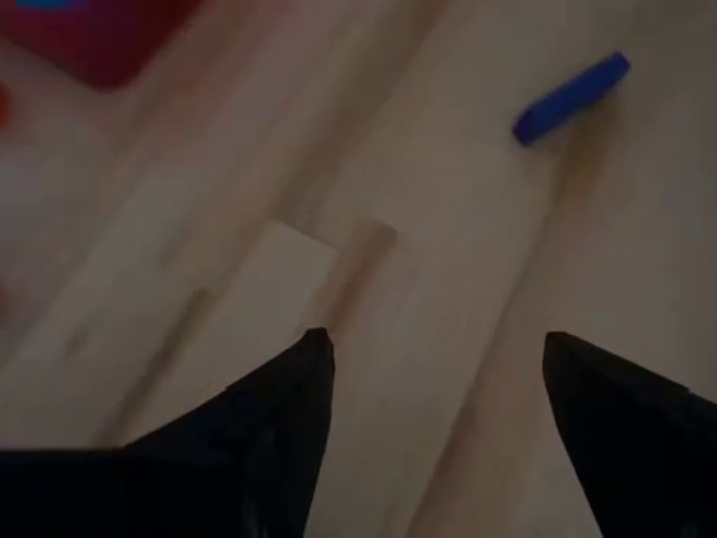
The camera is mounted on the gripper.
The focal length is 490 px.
camera-to-spot at pixel (45, 441) distance: 0.23 metres
the spot at pixel (269, 344) depth: 0.25 metres
the spot at pixel (548, 97) camera distance: 0.27 metres
the spot at pixel (684, 263) depth estimate: 0.27 metres
the spot at pixel (522, 72) camera depth: 0.30 metres
Euclidean distance the spot at pixel (118, 99) to the spot at pixel (269, 344): 0.17 metres
the spot at pixel (238, 157) z distance from camera: 0.28 metres
